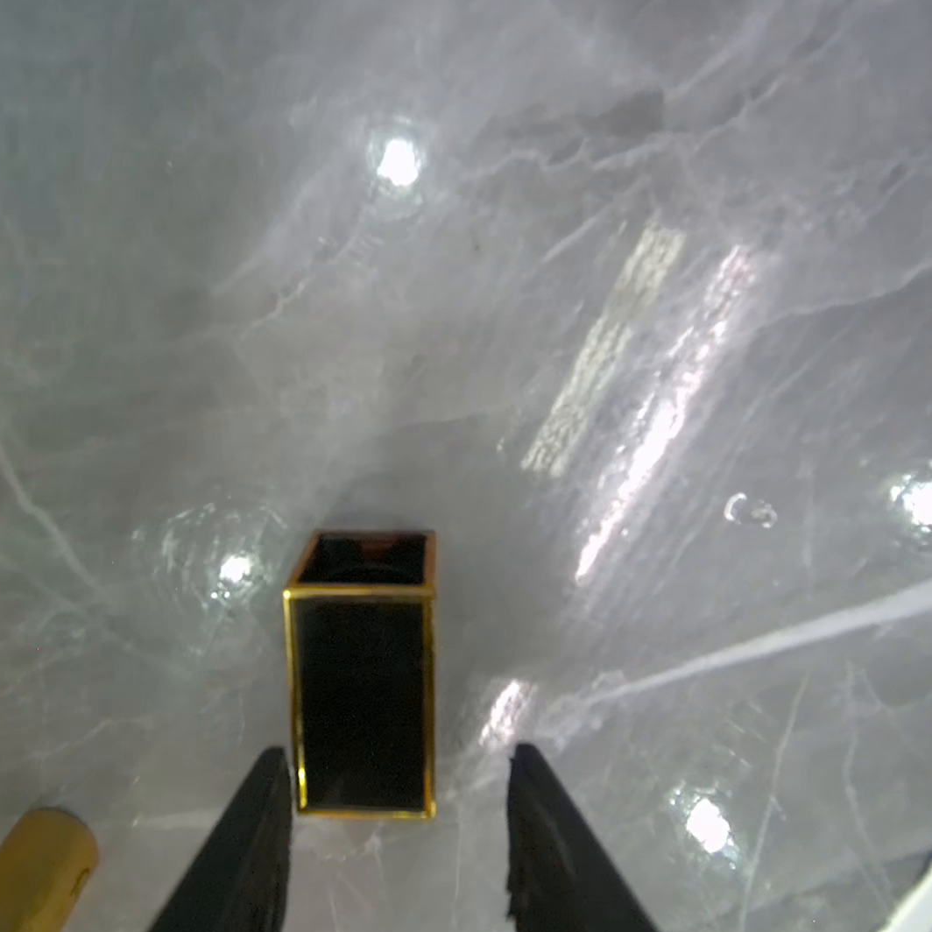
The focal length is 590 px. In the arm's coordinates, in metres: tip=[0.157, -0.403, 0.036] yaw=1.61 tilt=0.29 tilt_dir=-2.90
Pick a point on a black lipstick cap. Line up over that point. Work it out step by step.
Black lipstick cap: pixel (361, 703)
Where the gripper would land: (403, 775)
Error right in the image ≈ -0.006 m
Error up in the image ≈ 0.013 m
Image right, in the arm's axes = (cos(yaw), sin(yaw)) = (cos(1.61), sin(1.61)) = (-0.039, 0.999)
Image up, in the arm's axes = (-sin(yaw), cos(yaw)) = (-0.999, -0.039)
Move = error right × image right + error up × image up = -0.006 × (-0.039, 0.999) + 0.013 × (-0.999, -0.039) = (-0.013, -0.007) m
Goal = tip + move = (0.157, -0.403) + (-0.013, -0.007) = (0.144, -0.410) m
Distance to move = √((-0.013)² + (-0.007)²) = 0.015 m
Lined up before the move (within 0.02 m)? 0.015 < 0.02, so yes
